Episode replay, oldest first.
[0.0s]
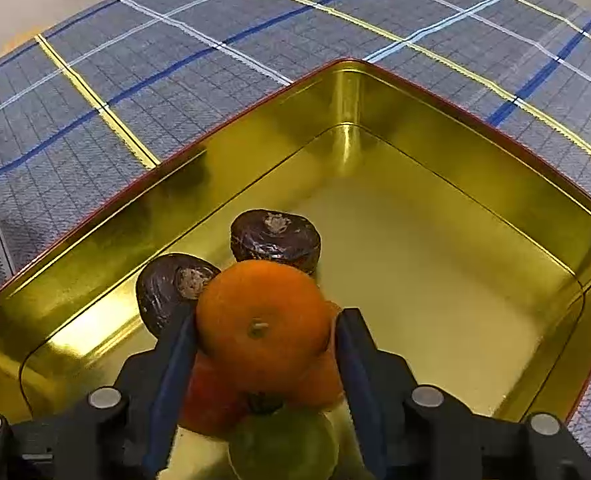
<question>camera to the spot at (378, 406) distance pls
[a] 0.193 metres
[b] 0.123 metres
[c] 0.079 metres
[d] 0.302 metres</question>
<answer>[c] 0.079 metres</answer>
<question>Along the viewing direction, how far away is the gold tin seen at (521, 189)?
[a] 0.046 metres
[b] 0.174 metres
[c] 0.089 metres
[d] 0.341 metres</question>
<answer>[b] 0.174 metres</answer>
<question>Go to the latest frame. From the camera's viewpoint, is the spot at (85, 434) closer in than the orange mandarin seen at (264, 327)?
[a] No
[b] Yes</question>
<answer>[b] Yes</answer>
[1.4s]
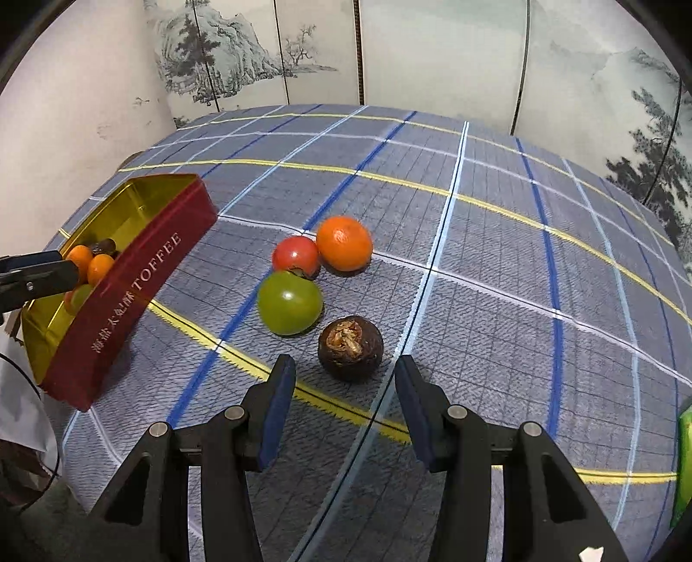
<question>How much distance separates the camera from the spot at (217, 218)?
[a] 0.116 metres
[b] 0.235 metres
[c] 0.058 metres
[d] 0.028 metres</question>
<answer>[b] 0.235 metres</answer>
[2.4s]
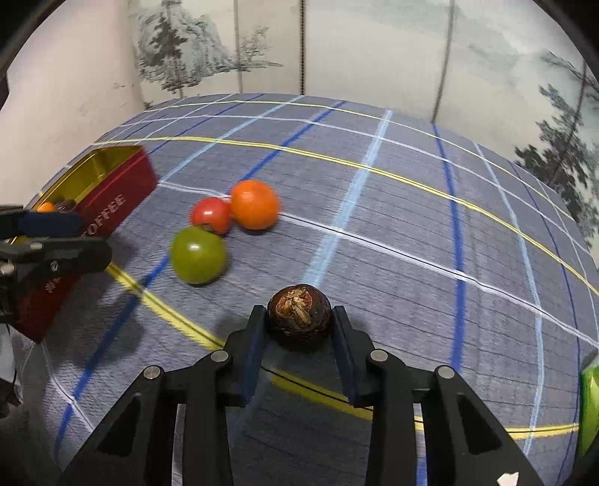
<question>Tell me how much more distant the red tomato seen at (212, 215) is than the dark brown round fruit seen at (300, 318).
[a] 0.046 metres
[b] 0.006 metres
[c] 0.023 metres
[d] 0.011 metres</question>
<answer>[a] 0.046 metres</answer>
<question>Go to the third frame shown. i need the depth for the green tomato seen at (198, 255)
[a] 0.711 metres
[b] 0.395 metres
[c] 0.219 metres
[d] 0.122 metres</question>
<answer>[d] 0.122 metres</answer>
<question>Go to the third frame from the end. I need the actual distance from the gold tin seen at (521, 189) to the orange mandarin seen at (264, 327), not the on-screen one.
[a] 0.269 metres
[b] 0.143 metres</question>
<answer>[b] 0.143 metres</answer>
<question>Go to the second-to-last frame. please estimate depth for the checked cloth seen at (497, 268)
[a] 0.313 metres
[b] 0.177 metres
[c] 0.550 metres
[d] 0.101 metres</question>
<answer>[b] 0.177 metres</answer>
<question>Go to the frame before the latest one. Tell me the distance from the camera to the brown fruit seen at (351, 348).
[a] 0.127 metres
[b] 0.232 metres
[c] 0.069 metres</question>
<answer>[a] 0.127 metres</answer>
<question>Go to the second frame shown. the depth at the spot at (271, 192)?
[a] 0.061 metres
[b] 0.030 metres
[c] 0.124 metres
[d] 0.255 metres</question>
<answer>[d] 0.255 metres</answer>
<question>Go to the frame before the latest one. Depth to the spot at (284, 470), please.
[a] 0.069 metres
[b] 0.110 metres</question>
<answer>[b] 0.110 metres</answer>
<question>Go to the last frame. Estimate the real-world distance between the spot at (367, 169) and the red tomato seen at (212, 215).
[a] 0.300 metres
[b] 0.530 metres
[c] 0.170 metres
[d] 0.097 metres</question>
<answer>[c] 0.170 metres</answer>
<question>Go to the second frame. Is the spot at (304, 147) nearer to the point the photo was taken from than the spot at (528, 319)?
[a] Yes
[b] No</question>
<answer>[b] No</answer>
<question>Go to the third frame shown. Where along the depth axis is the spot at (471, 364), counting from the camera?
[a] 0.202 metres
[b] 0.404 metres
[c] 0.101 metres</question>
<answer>[c] 0.101 metres</answer>
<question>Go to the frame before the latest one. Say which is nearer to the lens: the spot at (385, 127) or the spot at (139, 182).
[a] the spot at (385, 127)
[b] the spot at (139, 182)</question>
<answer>[b] the spot at (139, 182)</answer>
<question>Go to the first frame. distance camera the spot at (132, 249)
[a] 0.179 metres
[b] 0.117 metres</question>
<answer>[a] 0.179 metres</answer>
